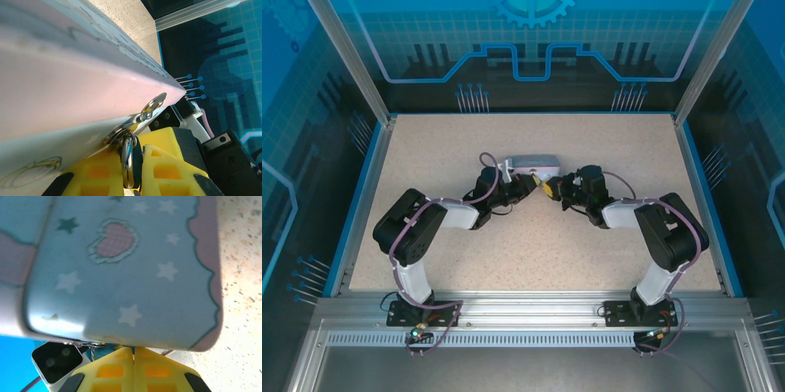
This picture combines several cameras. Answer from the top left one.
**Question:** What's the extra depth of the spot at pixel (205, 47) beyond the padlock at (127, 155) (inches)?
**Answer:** 22

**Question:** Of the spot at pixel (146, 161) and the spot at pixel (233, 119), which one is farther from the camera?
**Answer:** spot at pixel (233, 119)

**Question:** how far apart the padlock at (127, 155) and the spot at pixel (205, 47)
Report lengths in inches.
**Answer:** 27

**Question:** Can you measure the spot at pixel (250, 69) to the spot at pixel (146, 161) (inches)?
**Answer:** 26

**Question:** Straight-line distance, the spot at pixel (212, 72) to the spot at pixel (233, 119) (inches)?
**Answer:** 7

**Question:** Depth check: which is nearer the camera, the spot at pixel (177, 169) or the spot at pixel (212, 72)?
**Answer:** spot at pixel (177, 169)

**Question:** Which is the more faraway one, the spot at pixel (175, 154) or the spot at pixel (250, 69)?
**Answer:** spot at pixel (250, 69)

